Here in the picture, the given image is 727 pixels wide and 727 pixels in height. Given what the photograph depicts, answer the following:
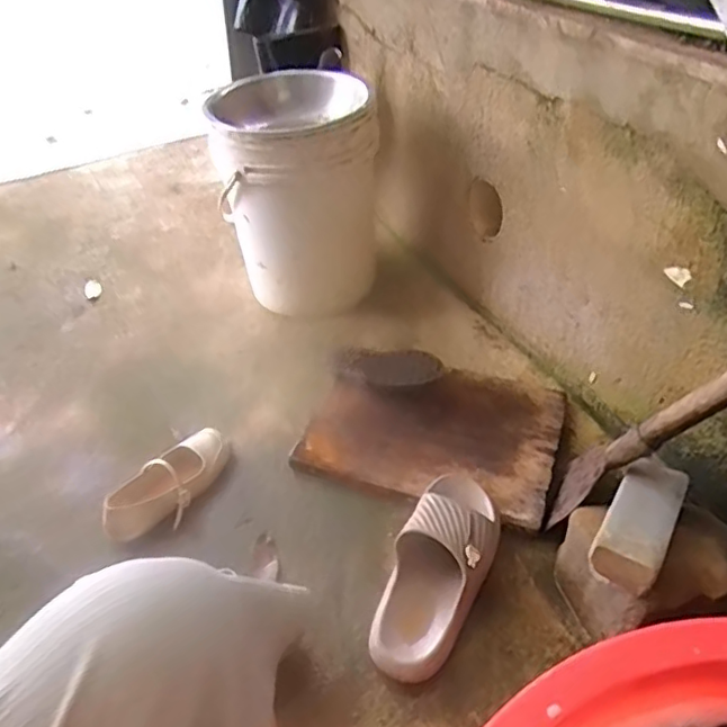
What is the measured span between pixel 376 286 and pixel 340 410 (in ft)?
1.03

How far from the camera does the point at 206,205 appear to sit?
5.171ft

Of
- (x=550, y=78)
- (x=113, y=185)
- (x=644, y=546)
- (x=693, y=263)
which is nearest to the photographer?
(x=644, y=546)

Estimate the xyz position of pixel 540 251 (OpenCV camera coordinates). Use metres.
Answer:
(0.284, -0.180, 1.038)

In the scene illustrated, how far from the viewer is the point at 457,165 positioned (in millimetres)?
1187

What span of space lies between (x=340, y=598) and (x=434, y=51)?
0.91 metres

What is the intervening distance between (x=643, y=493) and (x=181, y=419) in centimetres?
69.3

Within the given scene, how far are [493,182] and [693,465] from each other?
0.54 meters

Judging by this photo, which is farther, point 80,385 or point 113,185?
point 113,185

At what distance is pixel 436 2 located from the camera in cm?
107.8

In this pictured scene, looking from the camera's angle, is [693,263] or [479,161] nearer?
[693,263]

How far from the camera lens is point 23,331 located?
1199mm

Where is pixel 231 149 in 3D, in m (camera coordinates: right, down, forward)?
(-0.212, -0.344, 1.040)

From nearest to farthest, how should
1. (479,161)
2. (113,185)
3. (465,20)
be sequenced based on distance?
1. (465,20)
2. (479,161)
3. (113,185)

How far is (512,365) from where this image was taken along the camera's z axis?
110.5 centimetres

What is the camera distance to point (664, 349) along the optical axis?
33.87 inches

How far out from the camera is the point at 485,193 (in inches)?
44.05

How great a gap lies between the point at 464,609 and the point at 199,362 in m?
0.63

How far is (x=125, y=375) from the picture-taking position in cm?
111.8

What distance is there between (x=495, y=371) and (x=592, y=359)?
0.597 feet

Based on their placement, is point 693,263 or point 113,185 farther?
point 113,185

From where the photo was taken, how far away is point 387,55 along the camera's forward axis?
127.1 centimetres

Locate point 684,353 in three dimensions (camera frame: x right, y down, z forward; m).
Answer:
(0.415, -0.012, 0.837)
